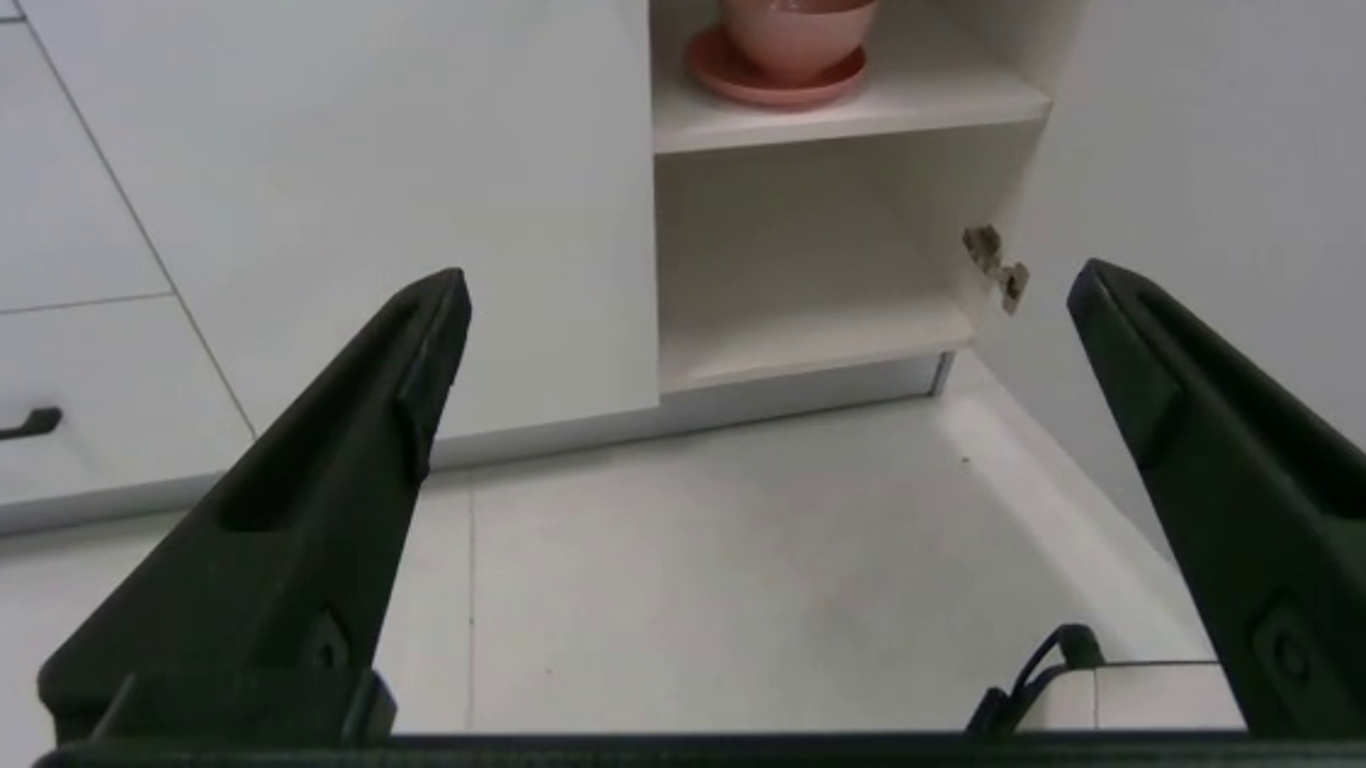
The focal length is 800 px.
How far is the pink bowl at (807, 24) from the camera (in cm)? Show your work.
Actual size ≈ 12.3 cm
Edges: (725, 24), (868, 24)
Apparent size = 868 − 725 = 143 px
Depth = focal length × actual size / apparent size = 800 × 12.3 / 143 = 68.8 cm
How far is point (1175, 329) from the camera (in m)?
0.108
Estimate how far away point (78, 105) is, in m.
0.520
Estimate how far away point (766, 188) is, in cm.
104.5
